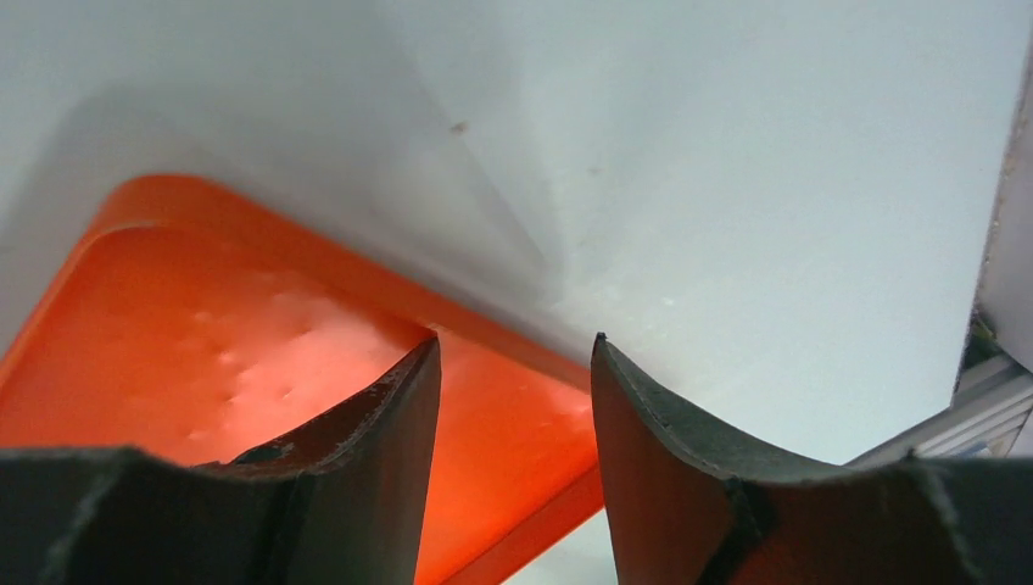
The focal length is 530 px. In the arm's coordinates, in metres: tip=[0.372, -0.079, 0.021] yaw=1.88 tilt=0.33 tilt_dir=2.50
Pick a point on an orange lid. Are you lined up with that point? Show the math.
Orange lid: at (244, 354)
Going straight down, the gripper lands at: (510, 339)
Error right in the image: about -0.069 m
Error up in the image: about 0.014 m, after correcting for the viewing angle (in raw pixels, the point is below the landing spot)
Image right, in the arm's axes = (cos(yaw), sin(yaw)) = (cos(1.88), sin(1.88)) = (-0.304, 0.953)
Image up, in the arm's axes = (-sin(yaw), cos(yaw)) = (-0.953, -0.304)
Move = error right * image right + error up * image up = -0.069 * (-0.304, 0.953) + 0.014 * (-0.953, -0.304) = (0.008, -0.070) m
New position = tip + move = (0.372, -0.079) + (0.008, -0.070) = (0.380, -0.149) m
Distance to move = sqrt(0.008^2 + (-0.070)^2) = 0.070 m
Lined up (within 0.02 m)? 0.070 >= 0.02, so no
